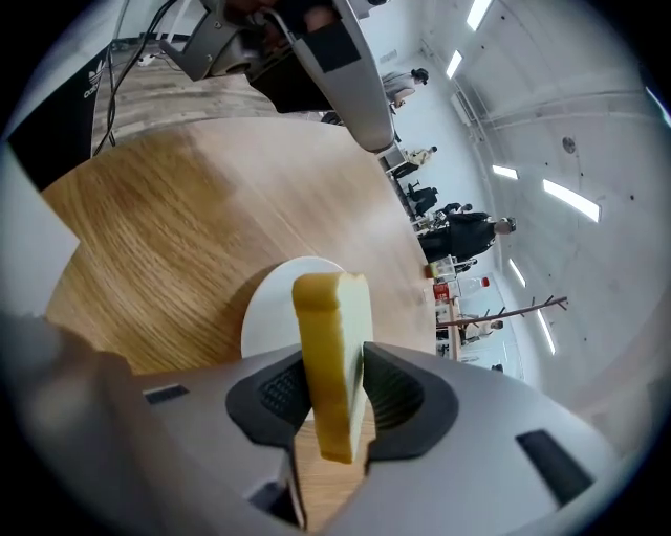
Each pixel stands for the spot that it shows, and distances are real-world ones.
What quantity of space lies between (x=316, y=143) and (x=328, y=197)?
119 mm

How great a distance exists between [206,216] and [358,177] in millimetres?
330

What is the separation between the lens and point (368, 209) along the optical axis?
328 mm

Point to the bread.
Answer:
[331, 352]

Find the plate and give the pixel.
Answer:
[264, 313]

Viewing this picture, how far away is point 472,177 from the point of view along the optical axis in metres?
3.539

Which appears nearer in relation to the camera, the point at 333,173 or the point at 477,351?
the point at 333,173

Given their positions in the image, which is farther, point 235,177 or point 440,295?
point 440,295

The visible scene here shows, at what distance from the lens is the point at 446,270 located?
592 mm

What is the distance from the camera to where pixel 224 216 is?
0.107m

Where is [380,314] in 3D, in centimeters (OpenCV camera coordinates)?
(6.7, 7.9, 25.1)

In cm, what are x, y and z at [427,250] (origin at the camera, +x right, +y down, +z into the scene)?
(114.8, -21.3, 191.9)

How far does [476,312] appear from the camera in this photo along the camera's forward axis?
4.102 meters

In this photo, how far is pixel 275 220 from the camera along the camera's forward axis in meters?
0.144

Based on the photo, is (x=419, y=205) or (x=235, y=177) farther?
(x=419, y=205)

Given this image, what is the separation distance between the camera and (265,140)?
15.4 centimetres

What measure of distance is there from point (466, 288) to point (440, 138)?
5424 millimetres

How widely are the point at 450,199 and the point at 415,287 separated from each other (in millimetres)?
5450

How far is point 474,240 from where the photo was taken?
5.296 feet
